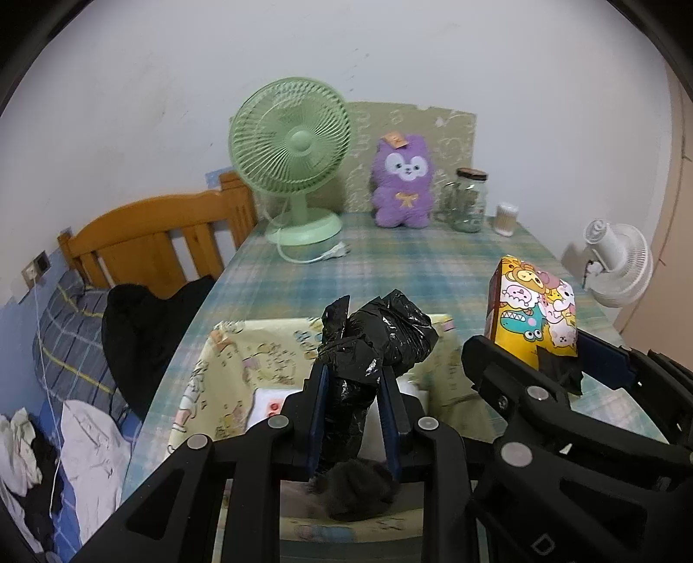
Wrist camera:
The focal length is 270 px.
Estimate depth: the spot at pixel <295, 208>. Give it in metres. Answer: Its depth is about 0.534 m.
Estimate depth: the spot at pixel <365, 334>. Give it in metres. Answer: Its depth is about 0.129 m.
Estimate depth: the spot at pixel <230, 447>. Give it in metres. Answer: Its depth is about 0.069 m.
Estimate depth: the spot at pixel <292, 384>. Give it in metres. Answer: Its depth is about 0.242 m.
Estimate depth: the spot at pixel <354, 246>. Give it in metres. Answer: Its depth is about 0.504 m.
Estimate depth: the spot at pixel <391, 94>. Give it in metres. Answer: Its depth is about 0.461 m.
